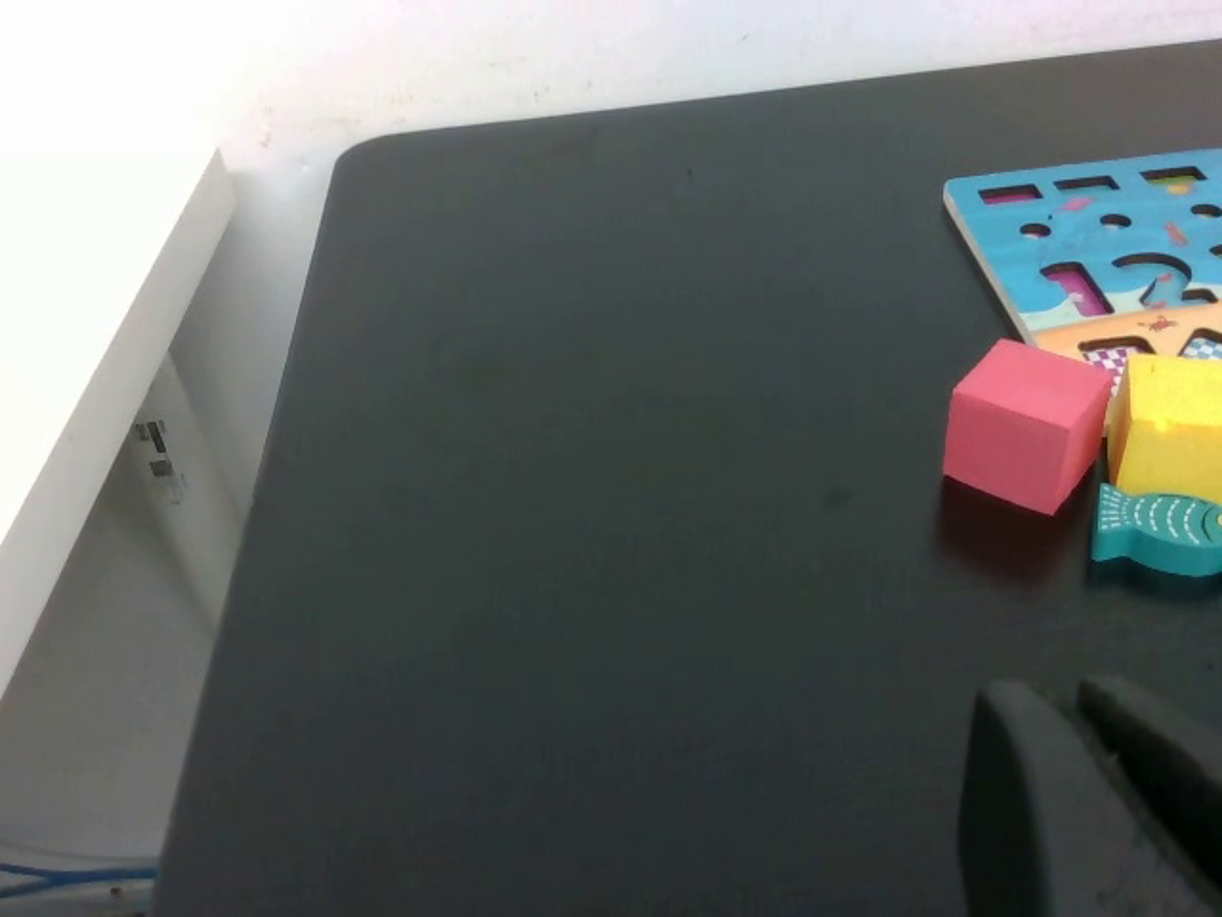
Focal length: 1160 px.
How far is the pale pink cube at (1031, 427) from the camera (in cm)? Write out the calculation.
Actual size: about 4.7 cm
Opposite edges: (951, 404), (1098, 447)
Size in the image = sqrt((1098 - 951)^2 + (447 - 404)^2) = 153 px
Depth = focal length * actual size / size in the image = 1160 * 4.7 / 153 = 35.6 cm
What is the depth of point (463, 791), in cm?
29.7
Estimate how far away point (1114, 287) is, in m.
0.44
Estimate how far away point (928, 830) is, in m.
0.28
